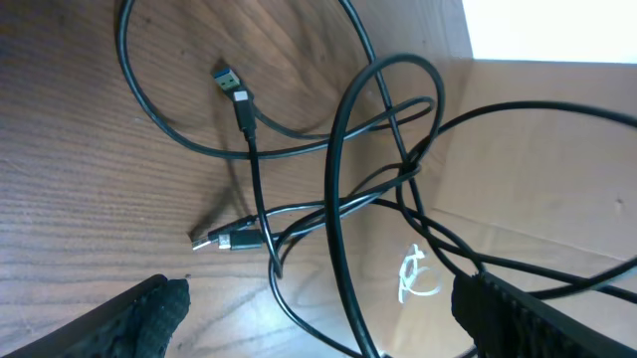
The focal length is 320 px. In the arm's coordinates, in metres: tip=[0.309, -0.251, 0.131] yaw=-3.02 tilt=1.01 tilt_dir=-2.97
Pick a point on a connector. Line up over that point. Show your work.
Connector: pixel (229, 81)
Spot straight below the gripper: (88, 184)
Offset right in the image ≈ 0.091 m
Offset up in the image ≈ 0.043 m
Image right, in the arm's axes = (cos(yaw), sin(yaw)) = (cos(-3.02), sin(-3.02)) = (-0.993, -0.121)
Image up, in the arm's axes = (-sin(yaw), cos(yaw)) = (0.121, -0.993)
Move = offset right · image right + offset up · image up = 0.091 · (-0.993, -0.121) + 0.043 · (0.121, -0.993) = (-0.085, -0.054) m
Target = tip + move = (0.309, -0.251) + (-0.085, -0.054) = (0.224, -0.305) m
Distance to move = √((-0.085)² + (-0.054)²) = 0.101 m
Lined up to begin with (within 0.02 m)? 0.101 ≥ 0.02, so no
